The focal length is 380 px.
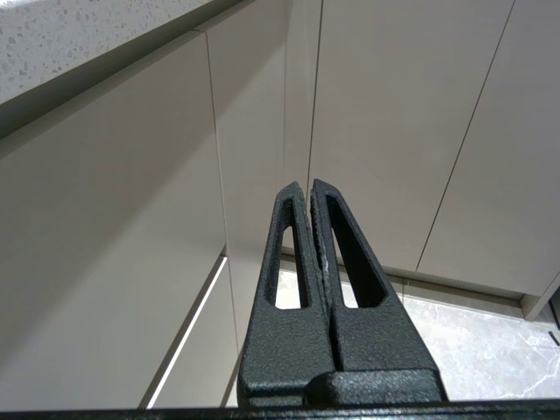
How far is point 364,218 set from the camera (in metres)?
0.986

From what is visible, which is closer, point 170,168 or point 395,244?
point 170,168

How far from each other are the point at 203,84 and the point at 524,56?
589mm

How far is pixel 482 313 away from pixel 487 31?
30.10 inches

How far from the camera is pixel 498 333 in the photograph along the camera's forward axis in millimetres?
1034

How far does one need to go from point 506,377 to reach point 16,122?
1120mm

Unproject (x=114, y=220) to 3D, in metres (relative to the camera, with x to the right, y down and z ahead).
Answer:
(-0.138, 0.008, 0.311)

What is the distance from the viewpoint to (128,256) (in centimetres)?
33.8

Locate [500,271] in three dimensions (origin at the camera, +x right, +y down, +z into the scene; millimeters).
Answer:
(573, 161, 991)

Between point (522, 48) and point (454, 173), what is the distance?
27.3 cm

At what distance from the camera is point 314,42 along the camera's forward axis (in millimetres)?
741

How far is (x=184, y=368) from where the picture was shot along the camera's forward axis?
521 mm

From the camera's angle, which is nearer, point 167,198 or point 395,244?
point 167,198

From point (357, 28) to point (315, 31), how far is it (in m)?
0.078

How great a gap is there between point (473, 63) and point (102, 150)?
2.230 feet

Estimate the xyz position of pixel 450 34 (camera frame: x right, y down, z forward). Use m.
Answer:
(0.302, -0.313, 0.680)

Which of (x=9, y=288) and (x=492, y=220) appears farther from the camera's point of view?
(x=492, y=220)

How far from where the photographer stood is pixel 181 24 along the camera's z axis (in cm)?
38.8

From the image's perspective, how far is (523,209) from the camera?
862mm

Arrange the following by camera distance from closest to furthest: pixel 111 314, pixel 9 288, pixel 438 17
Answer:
1. pixel 9 288
2. pixel 111 314
3. pixel 438 17

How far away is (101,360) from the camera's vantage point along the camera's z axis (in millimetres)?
325

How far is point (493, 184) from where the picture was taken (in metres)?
0.840

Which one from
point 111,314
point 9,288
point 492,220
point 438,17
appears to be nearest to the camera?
point 9,288
